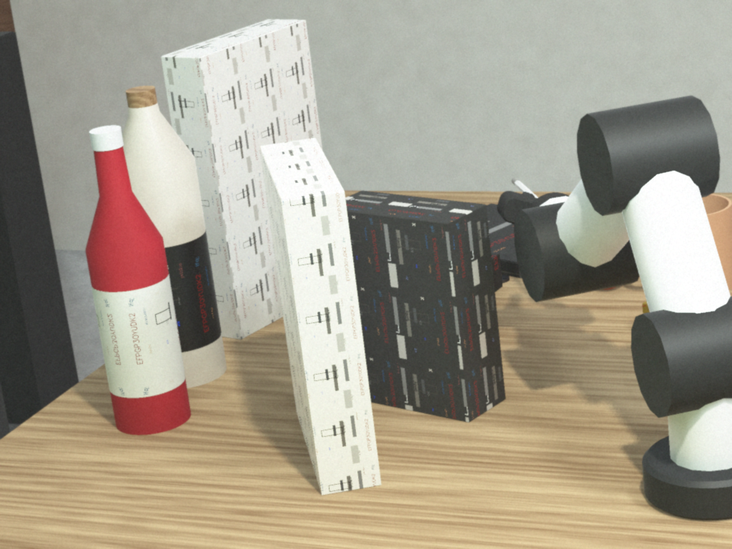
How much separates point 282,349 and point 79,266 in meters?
3.25

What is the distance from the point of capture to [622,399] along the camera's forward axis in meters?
1.73

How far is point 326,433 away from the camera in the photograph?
1.59 m

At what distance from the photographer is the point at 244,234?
200.1 centimetres

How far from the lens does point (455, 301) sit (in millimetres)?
1684

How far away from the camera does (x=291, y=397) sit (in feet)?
6.02

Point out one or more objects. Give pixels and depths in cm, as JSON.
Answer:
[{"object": "bottle", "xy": [133, 301], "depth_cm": 174.4}]

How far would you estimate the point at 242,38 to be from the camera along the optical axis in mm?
1984

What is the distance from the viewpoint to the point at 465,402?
1718 millimetres

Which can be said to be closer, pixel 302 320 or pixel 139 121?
pixel 302 320

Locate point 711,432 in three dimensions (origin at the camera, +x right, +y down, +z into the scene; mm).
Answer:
(281, 129, 1474)

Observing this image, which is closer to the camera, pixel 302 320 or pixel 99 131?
pixel 302 320

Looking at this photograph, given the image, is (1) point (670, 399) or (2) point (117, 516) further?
(2) point (117, 516)

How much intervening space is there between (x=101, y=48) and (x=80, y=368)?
108.1cm

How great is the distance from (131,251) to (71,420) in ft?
0.72

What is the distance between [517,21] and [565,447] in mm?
2925

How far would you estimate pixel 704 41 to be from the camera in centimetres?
427.2

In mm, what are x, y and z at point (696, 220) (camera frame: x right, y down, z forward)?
(271, -44, 1489)
